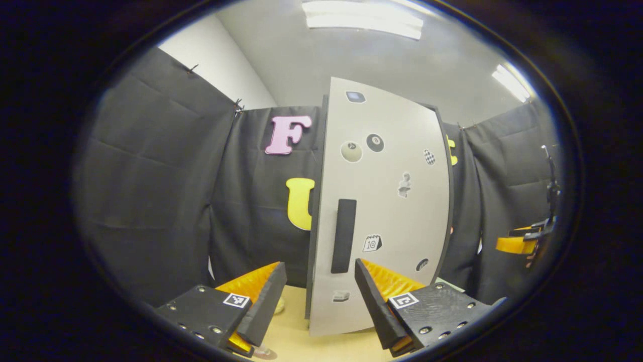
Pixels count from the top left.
From the viewpoint of this photo, the spot at pixel column 301, row 251 is 815 millimetres away.
Of the spot at pixel column 395, row 81 and the spot at pixel column 273, row 87, the camera is closer to the spot at pixel column 395, row 81.
The z-distance from the camera to the spot at pixel column 304, row 101 is 2557 millimetres.
The Euclidean distance from the spot at pixel column 273, row 87 to the spot at pixel column 265, row 169 measures 2197 millimetres.
Measured point to point, the spot at pixel column 395, row 81 and the spot at pixel column 238, row 219 are 2528 millimetres apart.
The z-distance from the camera to the spot at pixel column 237, row 105 is 1057 millimetres.
